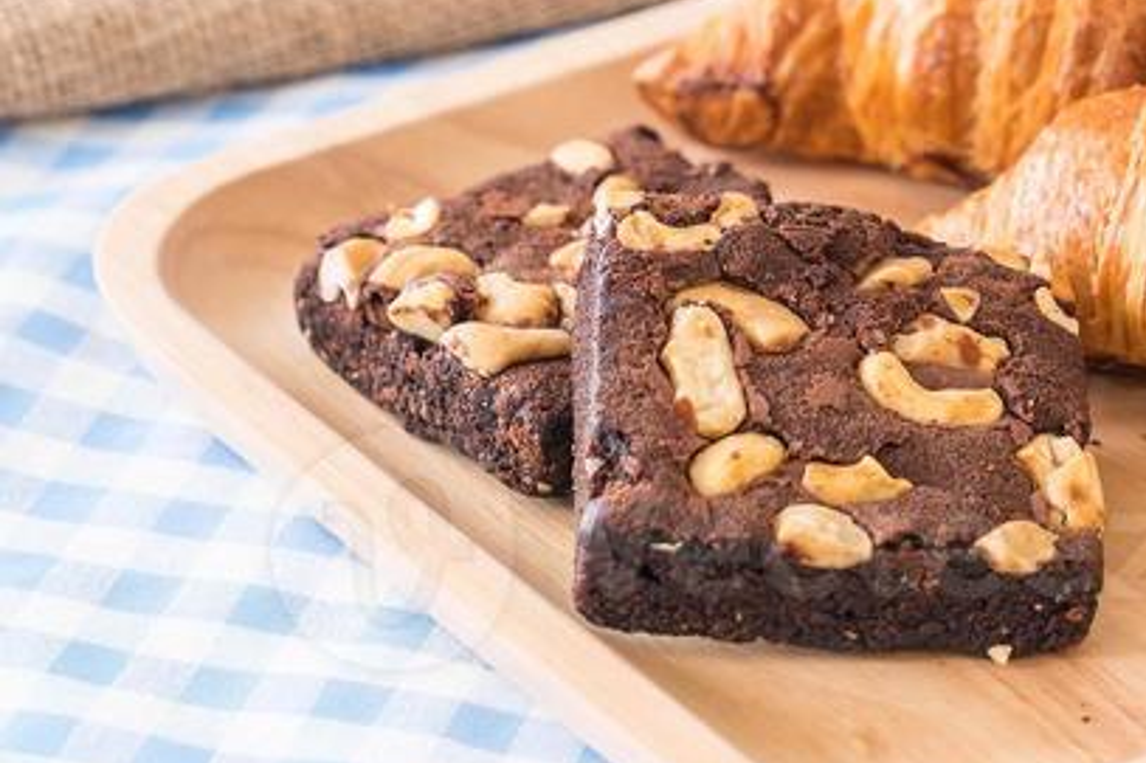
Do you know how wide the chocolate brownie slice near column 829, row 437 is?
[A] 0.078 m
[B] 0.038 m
A
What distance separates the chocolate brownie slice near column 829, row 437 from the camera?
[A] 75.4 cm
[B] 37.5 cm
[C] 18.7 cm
A
